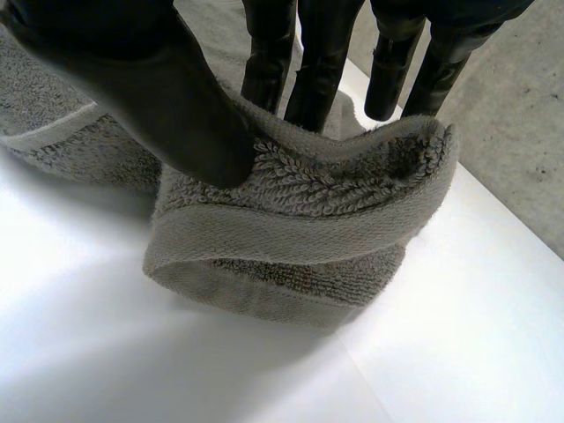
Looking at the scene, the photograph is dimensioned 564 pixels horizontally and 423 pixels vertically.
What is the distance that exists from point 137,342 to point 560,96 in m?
0.670

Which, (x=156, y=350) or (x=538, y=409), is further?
(x=538, y=409)

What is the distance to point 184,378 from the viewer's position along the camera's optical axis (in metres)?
0.161

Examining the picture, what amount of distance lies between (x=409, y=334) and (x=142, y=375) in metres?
0.191

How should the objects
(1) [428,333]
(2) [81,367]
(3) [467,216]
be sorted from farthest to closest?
(3) [467,216] > (1) [428,333] > (2) [81,367]

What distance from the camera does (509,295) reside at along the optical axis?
37.5 cm

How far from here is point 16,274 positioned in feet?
0.516

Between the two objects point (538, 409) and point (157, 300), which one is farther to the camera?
point (538, 409)

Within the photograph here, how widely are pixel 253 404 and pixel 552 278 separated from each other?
0.492m

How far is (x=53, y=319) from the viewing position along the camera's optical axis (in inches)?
6.01

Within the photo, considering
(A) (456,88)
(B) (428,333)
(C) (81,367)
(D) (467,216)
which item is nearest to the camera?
(C) (81,367)

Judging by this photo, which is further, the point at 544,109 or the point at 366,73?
the point at 366,73

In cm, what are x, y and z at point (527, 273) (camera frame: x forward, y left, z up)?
(44.2, -31.9, -8.4)

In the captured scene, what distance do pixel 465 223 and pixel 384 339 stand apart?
11.00 inches

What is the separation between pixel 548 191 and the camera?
0.557 m

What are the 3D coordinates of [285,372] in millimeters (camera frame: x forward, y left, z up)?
(186, -3, -88)

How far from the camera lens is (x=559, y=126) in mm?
540

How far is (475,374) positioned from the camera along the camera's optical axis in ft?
0.870

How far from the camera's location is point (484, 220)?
49.6cm

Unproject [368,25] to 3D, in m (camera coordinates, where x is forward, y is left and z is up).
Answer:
(0.747, -0.195, 0.396)

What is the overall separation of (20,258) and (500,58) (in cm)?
71.1

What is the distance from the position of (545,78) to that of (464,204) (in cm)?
25.4

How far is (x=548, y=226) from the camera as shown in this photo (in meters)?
0.561
